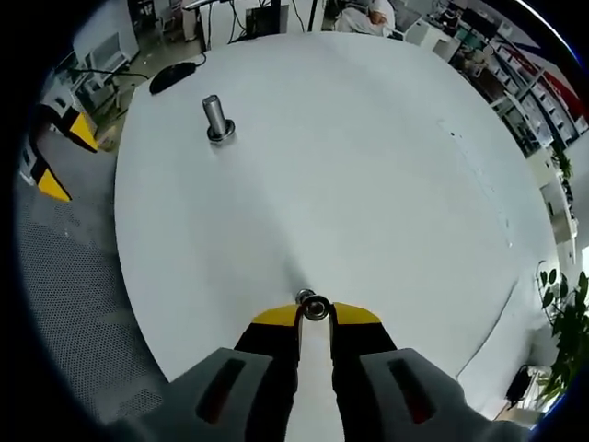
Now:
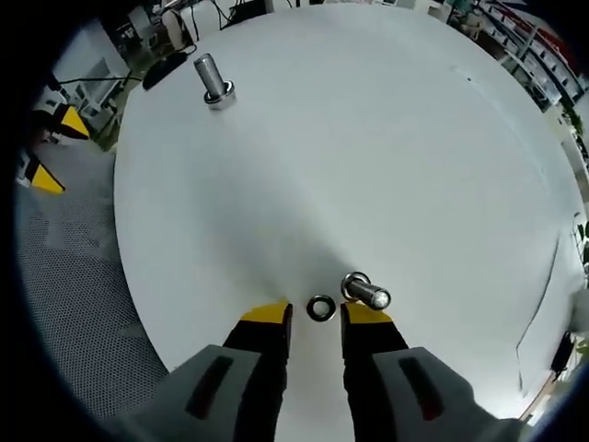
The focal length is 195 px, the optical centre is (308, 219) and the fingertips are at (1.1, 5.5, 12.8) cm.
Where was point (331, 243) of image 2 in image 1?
[300, 265]
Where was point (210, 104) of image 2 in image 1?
[211, 140]
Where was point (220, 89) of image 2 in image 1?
[222, 129]
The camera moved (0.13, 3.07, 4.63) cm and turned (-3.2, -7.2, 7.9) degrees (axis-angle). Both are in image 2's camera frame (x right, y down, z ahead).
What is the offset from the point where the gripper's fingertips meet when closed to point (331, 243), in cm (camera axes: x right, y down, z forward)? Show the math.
In image 1: (300, 265)
Lens distortion: too large to triangulate
Depth ≈ 13.3 cm
Right of the camera = (x - centre x) × depth / focal length = (331 - 308) × 13.3 / 195 = 1.6 cm
Down from the camera = (y - centre y) × depth / focal length = (243 - 219) × 13.3 / 195 = 1.6 cm
From the fingertips = (right, down, depth) - fingertips = (1.6, 1.6, 13.3) - (1.1, 5.5, 12.8) = (0.5, -3.9, 0.5) cm
Between the fingers? no
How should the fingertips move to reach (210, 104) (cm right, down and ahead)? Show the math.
In image 1: (211, 140)
Lens distortion: too large to triangulate
Depth ≈ 16.5 cm
Right of the camera ≈ -10.7 cm
Down from the camera ≈ -12.5 cm
From the fingertips = (right, down, depth) - fingertips = (-10.7, -12.5, 16.5) - (1.1, 5.5, 12.8) = (-11.8, -18.0, 3.7) cm
Between the fingers? no
